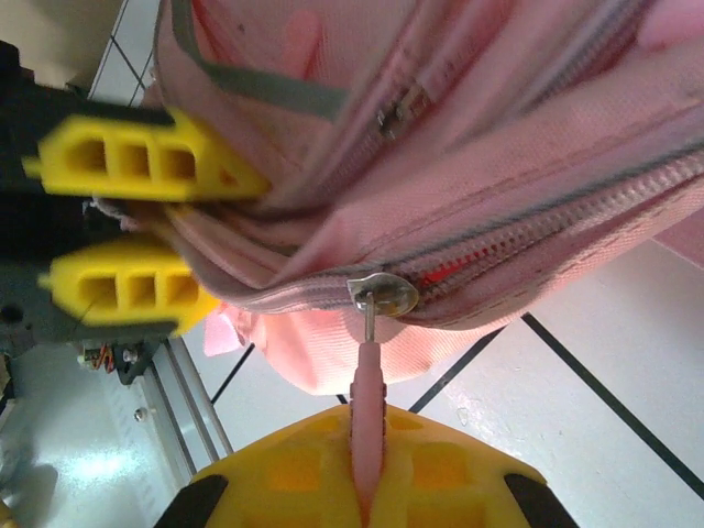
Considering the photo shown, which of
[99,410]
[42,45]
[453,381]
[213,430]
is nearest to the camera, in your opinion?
[453,381]

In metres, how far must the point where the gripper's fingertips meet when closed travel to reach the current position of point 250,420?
0.201

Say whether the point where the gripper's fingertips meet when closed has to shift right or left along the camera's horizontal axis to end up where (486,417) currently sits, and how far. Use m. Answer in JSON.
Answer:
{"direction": "right", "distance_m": 0.054}

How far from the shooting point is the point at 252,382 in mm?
274

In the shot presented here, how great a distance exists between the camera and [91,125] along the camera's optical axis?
0.116 metres

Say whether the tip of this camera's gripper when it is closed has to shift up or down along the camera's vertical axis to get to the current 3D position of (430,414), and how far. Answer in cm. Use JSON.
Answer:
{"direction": "down", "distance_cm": 3.1}

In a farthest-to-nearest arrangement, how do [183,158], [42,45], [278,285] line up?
[42,45] > [183,158] > [278,285]

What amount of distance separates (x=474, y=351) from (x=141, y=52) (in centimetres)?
42.4

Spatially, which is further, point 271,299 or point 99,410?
point 99,410

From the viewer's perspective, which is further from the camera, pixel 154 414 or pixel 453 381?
pixel 154 414

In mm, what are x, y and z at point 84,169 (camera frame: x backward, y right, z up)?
(-120, -75, 28)

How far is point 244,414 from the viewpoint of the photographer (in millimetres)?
277

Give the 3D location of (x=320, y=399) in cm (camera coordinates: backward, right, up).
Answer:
(-23.7, -1.7, -7.2)

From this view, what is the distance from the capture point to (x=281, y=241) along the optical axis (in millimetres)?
128

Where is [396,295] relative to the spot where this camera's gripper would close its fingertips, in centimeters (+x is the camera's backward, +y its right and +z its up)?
(-0.8, 0.8, 2.8)

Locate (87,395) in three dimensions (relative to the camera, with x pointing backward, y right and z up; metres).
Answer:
(-0.435, -0.267, -0.128)

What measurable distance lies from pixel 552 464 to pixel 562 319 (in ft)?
0.180

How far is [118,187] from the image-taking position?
0.123 m

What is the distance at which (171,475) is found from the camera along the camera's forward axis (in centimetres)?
32.6

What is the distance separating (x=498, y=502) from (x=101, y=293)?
4.86 inches

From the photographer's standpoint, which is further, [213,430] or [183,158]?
[213,430]

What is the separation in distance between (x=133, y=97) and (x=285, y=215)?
37.4 centimetres

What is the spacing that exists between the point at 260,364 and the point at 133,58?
34.9 centimetres

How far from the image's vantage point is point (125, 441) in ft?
1.231

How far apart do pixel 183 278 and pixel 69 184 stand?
0.138ft

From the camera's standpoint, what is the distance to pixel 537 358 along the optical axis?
169 mm

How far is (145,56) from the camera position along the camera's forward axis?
410mm
